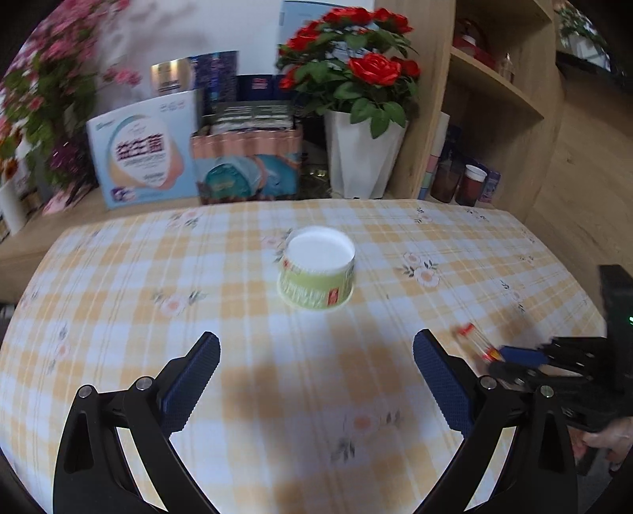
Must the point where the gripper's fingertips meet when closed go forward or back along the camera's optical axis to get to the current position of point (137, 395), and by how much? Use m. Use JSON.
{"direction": "back", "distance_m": 0.077}

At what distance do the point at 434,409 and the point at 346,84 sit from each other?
447 mm

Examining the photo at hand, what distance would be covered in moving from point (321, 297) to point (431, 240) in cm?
24.4

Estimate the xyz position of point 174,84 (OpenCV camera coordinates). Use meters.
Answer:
(-0.326, -0.417, 0.380)

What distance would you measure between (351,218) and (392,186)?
0.708 feet

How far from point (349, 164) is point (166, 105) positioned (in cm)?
39.1

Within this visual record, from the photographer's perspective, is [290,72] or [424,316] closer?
[424,316]

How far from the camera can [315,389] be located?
0.185 metres

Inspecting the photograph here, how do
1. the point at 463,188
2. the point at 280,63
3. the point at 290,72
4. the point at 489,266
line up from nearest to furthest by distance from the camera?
the point at 489,266
the point at 290,72
the point at 280,63
the point at 463,188

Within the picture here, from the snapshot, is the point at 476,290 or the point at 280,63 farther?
the point at 280,63

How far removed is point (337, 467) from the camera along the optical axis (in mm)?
134

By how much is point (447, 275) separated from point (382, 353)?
17.1 cm

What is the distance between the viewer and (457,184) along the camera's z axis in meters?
0.554

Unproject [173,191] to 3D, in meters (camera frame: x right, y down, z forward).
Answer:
(-0.310, -0.158, 0.454)

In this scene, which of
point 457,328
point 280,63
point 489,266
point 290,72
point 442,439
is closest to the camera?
point 442,439

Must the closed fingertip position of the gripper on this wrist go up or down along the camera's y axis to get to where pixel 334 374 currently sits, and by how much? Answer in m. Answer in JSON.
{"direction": "down", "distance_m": 0.062}

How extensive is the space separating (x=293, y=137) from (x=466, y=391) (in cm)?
40.9

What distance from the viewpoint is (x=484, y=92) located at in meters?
0.479

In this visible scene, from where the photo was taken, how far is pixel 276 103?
0.473 metres

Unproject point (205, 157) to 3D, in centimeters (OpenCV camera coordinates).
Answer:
(-19.2, -18.4, 36.7)

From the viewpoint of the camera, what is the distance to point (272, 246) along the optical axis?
32.1 cm

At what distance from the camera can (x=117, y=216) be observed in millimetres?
413

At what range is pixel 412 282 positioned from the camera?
0.293 metres

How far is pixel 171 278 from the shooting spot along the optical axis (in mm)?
259

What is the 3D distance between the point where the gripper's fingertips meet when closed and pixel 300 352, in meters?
0.093

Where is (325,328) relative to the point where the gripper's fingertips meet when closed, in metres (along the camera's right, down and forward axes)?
(0.011, 0.029, 0.103)

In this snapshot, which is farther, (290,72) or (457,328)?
(290,72)
